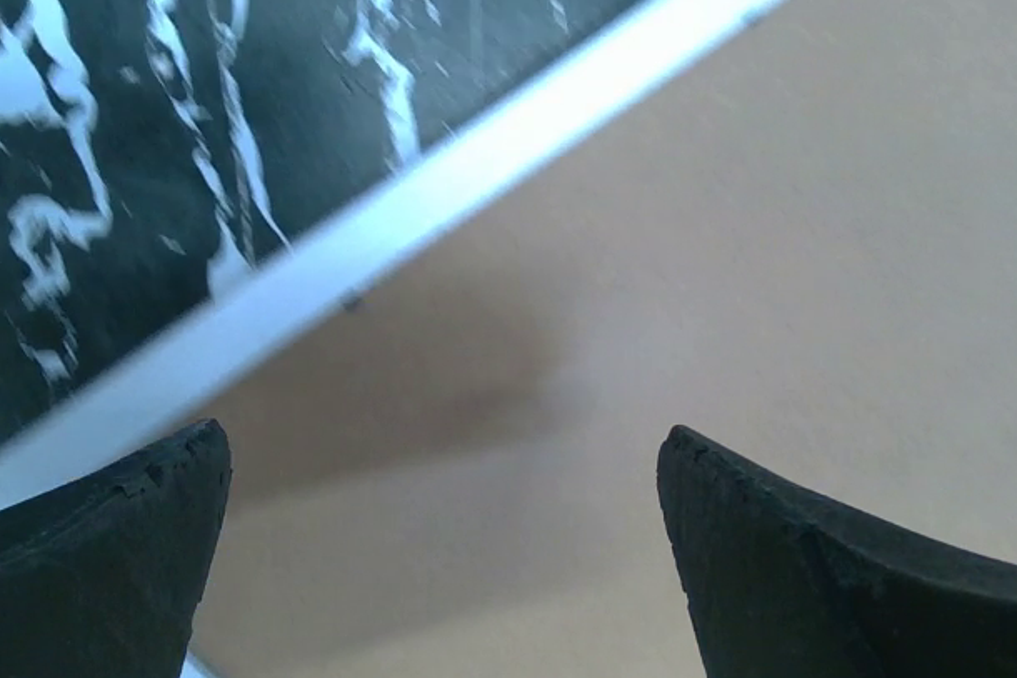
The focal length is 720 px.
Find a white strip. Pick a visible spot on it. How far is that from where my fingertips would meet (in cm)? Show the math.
Where the fingertips would meet: pixel (442, 436), depth: about 14.9 cm
White strip: pixel (184, 367), depth: about 16.9 cm
Ahead = object depth - fingertip depth = 16.9 - 14.9 = 2.0 cm
Right of the fingertips: about -6.1 cm
Down from the fingertips: about -1.4 cm
Distance = sqrt(ahead^2 + right^2 + down^2) = sqrt(2.0^2 + (-6.1)^2 + (-1.4)^2) = 6.6 cm
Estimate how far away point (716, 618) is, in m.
0.12
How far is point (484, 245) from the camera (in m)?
0.17
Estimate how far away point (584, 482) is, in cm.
19.2
